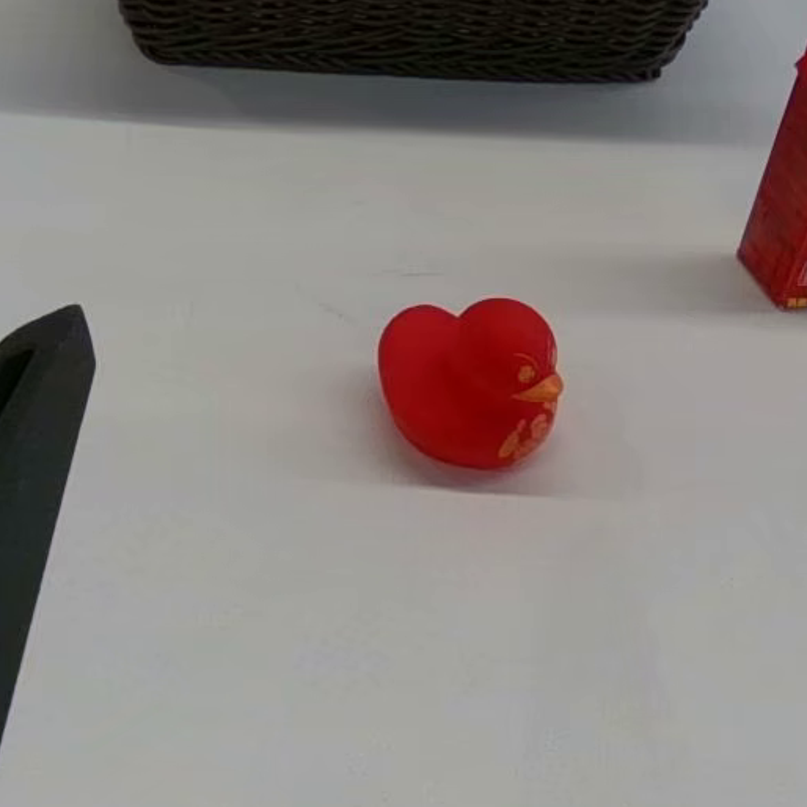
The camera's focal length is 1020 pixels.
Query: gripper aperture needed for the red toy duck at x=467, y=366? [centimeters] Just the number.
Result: 4.4
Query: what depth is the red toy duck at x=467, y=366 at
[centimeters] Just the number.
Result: 24.5
